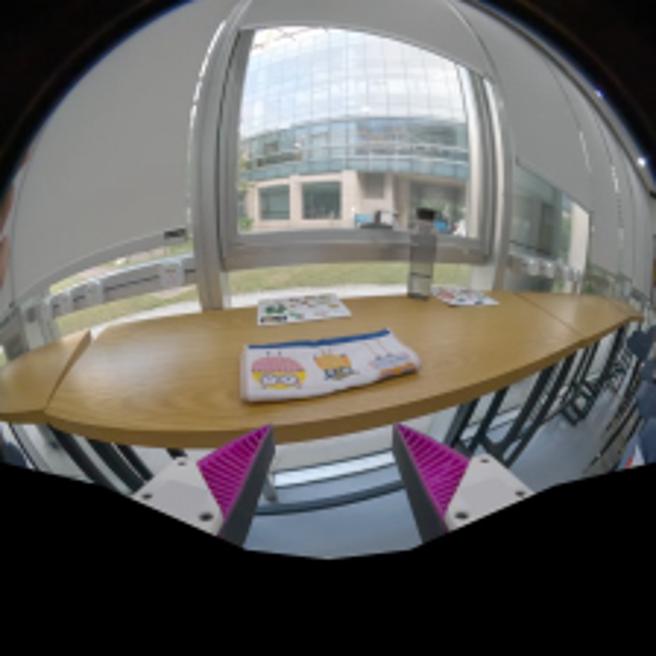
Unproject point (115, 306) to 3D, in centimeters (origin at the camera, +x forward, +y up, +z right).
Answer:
(54.2, 6.1, -61.6)

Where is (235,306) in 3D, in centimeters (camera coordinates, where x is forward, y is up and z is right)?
(70.1, 6.1, -26.6)

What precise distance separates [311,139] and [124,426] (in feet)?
2.512

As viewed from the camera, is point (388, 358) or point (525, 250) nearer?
point (388, 358)

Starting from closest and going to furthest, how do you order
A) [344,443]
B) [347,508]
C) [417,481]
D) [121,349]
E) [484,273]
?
[417,481] < [121,349] < [484,273] < [347,508] < [344,443]

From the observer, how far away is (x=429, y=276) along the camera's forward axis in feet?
2.134

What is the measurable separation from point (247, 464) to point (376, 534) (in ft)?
3.693

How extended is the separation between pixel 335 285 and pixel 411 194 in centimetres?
37.9

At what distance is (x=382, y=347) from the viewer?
42.3 centimetres

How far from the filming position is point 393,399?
13.26 inches

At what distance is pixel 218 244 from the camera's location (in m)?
0.587

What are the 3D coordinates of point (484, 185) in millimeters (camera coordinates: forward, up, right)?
(669, 497, 549)

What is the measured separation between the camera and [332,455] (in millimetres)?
1214

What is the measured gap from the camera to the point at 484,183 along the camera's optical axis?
663 mm

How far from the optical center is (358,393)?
13.77 inches

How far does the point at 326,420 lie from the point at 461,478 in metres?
0.243

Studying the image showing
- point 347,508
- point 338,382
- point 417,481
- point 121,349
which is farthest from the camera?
point 347,508

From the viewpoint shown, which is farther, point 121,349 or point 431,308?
point 431,308

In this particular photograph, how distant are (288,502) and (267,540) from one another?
9.59 inches

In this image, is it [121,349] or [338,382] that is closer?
[338,382]

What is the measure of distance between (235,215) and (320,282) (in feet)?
1.030

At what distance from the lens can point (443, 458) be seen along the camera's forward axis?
10.0 cm

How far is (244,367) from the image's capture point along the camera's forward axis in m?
0.369
